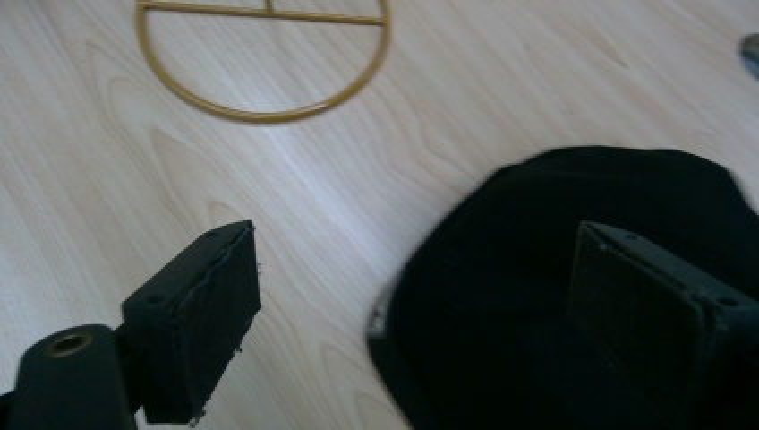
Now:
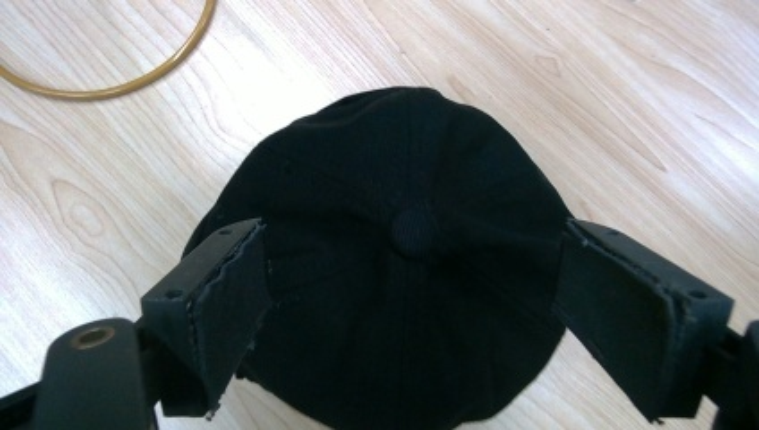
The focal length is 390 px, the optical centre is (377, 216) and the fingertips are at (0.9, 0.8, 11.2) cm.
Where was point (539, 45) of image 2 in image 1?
[697, 120]
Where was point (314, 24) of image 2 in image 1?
[485, 75]
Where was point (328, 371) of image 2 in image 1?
out of view
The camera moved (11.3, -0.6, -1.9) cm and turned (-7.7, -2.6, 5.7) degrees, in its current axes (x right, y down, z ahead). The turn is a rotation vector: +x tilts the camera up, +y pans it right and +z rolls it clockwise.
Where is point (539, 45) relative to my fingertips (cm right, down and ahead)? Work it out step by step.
In image 1: (697, 120)
Lens distortion: small
Without the rotation = (697, 120) rotated by (7.7, 2.6, -5.7) degrees = (730, 21)
Parallax in x = 730 - 539 = 191 px
Pixels from centre = 730 - 377 = 353 px
Depth = (focal length * move right - pixels from centre * move ahead) / parallax = (390 * 11.3 - 353 * (-1.9)) / 191 = (4407 - (-670.7)) / 191 = 5077.7 / 191 = 26.6 cm
Right of the camera = (x - centre x) * depth / focal length = (539 - 377) * 26.6 / 390 = 11.0 cm
Down from the camera = (y - centre y) * depth / focal length = (45 - 216) * 26.6 / 390 = -11.7 cm
Offset = (right, down, depth) - fingertips = (11.0, -11.7, 26.6) - (0.9, 0.8, 11.2) = (10.1, -12.5, 15.4) cm
Between the fingers? no
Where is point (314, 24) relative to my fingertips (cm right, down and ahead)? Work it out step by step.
In image 1: (485, 75)
Lens distortion: small
Without the rotation = (485, 75) rotated by (7.7, 2.6, -5.7) degrees = (493, -2)
Parallax in x = 493 - 314 = 179 px
Pixels from centre = 493 - 377 = 116 px
Depth = (focal length * move right - pixels from centre * move ahead) / parallax = (390 * 11.3 - 116 * (-1.9)) / 179 = (4407 - (-220.4)) / 179 = 4627.4 / 179 = 25.9 cm
Right of the camera = (x - centre x) * depth / focal length = (314 - 377) * 25.9 / 390 = -4.2 cm
Down from the camera = (y - centre y) * depth / focal length = (24 - 216) * 25.9 / 390 = -12.8 cm
Offset = (right, down, depth) - fingertips = (-4.2, -12.8, 25.9) - (0.9, 0.8, 11.2) = (-5.1, -13.6, 14.7) cm
Between the fingers? no
